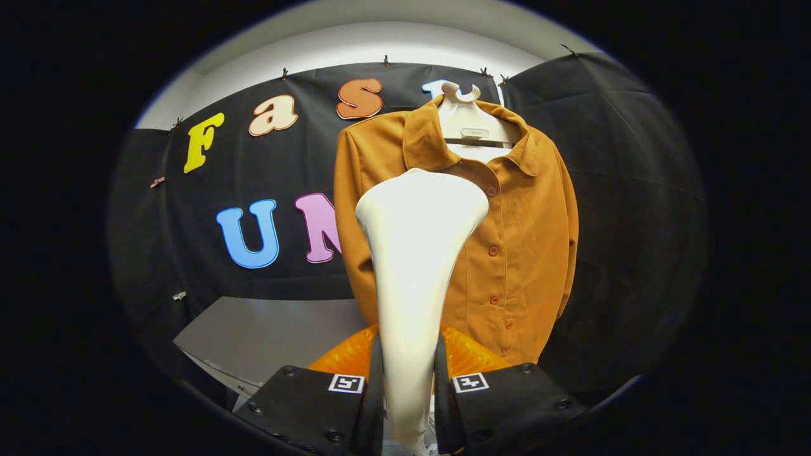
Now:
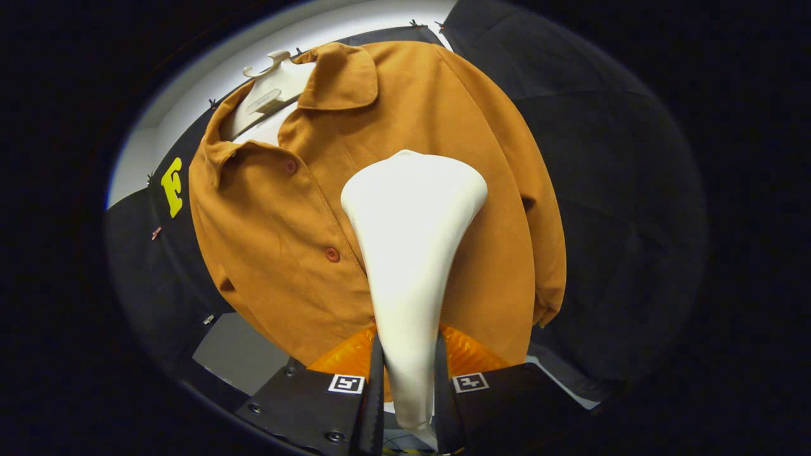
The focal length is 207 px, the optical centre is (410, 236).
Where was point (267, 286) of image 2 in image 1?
hidden
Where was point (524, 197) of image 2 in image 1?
[570, 240]
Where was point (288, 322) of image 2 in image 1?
hidden
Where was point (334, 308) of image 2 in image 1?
[471, 285]
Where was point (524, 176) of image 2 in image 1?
[570, 227]
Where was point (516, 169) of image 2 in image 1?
[568, 223]
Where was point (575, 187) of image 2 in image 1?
hidden
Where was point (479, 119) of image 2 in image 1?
[563, 199]
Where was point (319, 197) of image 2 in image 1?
[501, 213]
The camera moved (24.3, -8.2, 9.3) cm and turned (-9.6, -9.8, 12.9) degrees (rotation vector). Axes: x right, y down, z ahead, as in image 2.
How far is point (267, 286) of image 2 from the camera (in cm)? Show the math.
Same point in image 1: hidden, so can't triangulate
Depth by eye ≈ 19.5 cm
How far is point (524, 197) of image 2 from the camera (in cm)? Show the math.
Same point in image 1: (570, 240)
Lens distortion: too large to triangulate
Depth by eye ≈ 15.9 cm
